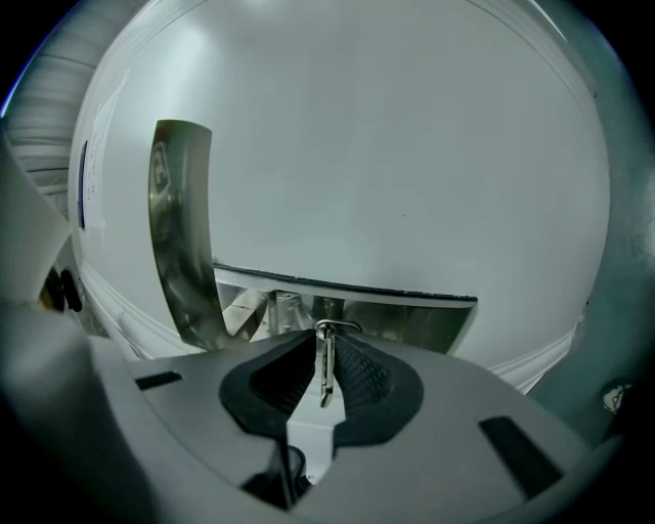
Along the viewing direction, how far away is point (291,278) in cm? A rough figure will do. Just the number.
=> 12
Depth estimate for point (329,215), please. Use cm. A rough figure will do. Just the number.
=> 10
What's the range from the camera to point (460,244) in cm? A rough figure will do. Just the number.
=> 10
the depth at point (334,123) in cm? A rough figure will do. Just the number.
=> 8
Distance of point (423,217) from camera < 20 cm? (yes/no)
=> Yes
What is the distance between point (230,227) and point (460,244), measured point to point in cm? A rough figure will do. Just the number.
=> 18
